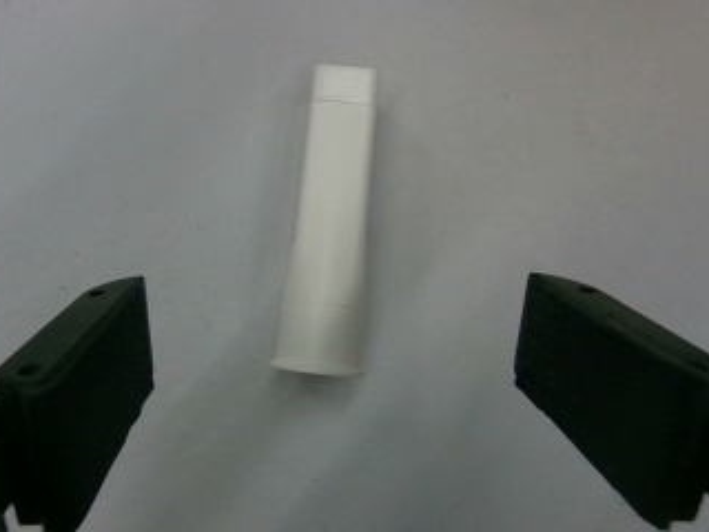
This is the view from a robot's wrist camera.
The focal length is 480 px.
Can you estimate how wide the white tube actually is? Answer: 0.8in
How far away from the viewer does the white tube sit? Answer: 5.6in
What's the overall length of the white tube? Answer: 3.7in
